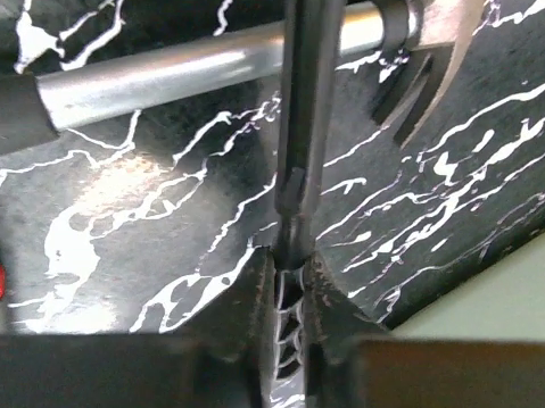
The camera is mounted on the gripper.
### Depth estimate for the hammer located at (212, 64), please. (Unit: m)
0.103

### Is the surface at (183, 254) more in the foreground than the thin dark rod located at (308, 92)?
nope

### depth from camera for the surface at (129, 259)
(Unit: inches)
6.2

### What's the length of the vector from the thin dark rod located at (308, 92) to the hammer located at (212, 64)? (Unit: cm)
2.6

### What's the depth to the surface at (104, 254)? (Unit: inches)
6.0

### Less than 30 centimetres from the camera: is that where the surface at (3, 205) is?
yep

